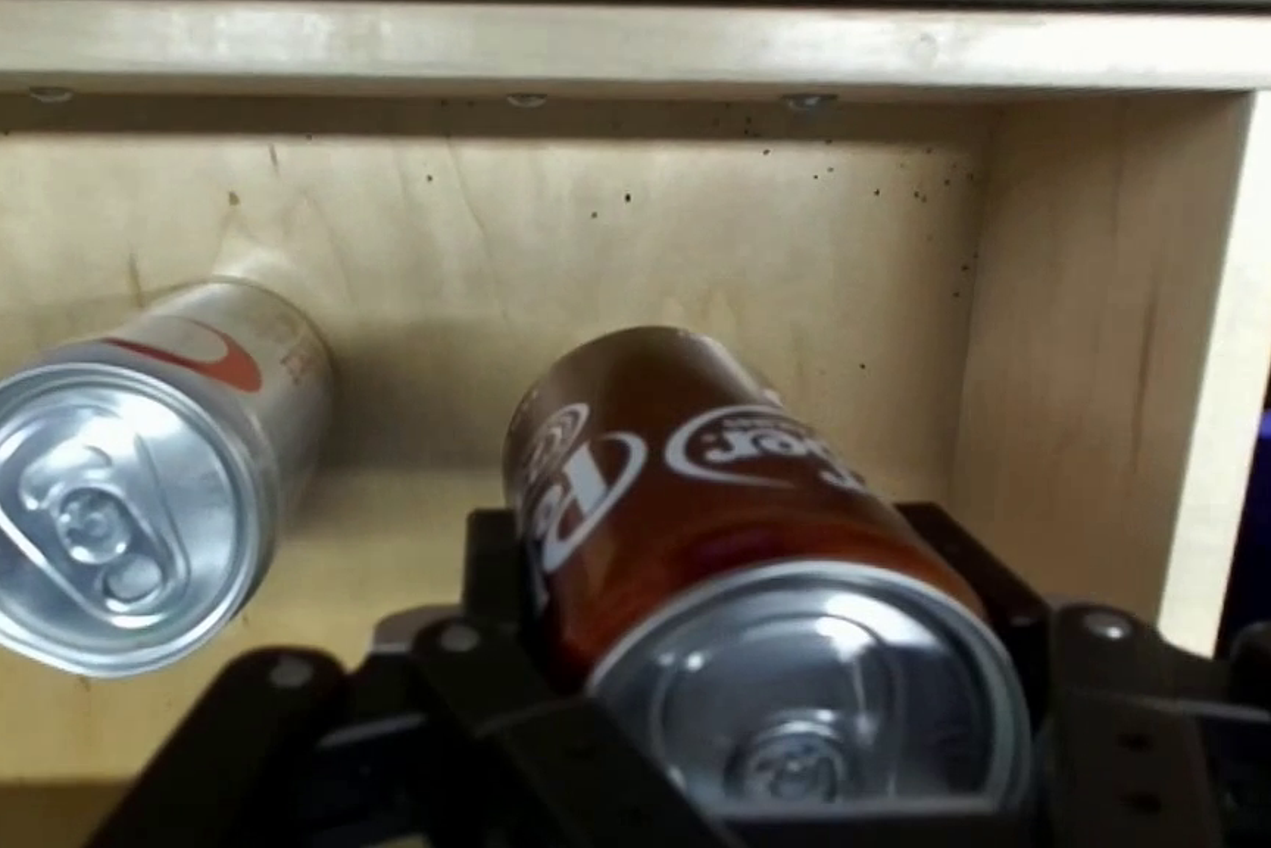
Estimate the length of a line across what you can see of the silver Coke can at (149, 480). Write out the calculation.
True size ≈ 5.3 cm
Endpoints: (63, 346), (236, 615)
Size in the image = sqrt((236 - 63)^2 + (615 - 346)^2) = 320 px
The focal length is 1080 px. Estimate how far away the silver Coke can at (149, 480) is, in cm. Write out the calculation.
Distance from the camera = focal length * true size / size in the image = 1080 * 5.3 / 320 = 17.9 cm
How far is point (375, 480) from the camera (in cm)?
29.4
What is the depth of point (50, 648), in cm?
18.3
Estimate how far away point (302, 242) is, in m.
0.276
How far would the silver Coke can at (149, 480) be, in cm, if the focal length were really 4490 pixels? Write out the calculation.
Distance from the camera = focal length * true size / size in the image = 4490 * 5.3 / 320 = 74.4 cm
